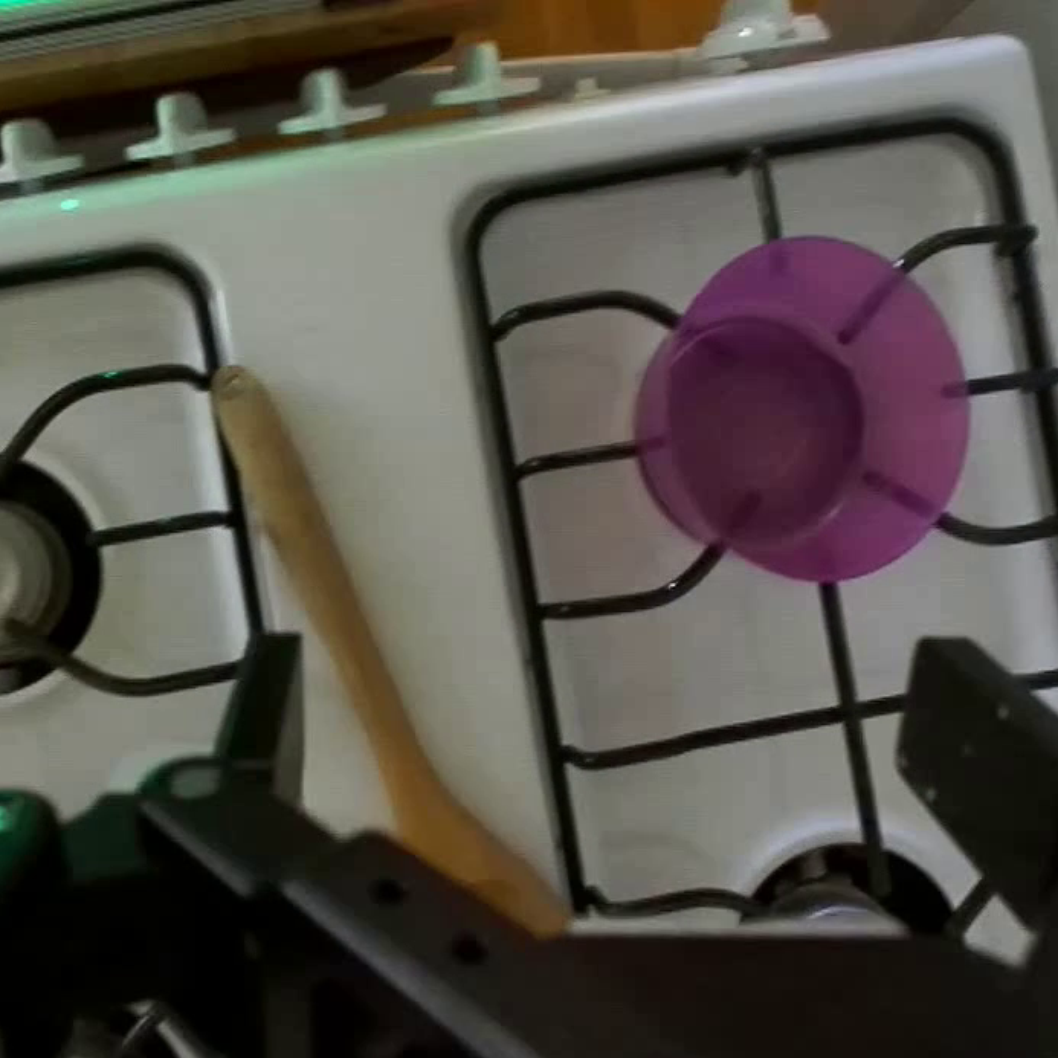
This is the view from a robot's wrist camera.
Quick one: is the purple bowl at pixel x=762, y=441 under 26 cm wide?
Yes.
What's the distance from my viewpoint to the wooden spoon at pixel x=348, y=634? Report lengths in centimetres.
~43.6 cm.
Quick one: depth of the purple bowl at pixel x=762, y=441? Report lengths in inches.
~17.5 in.
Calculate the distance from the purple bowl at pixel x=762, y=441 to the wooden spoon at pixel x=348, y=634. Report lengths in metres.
~0.181 m.
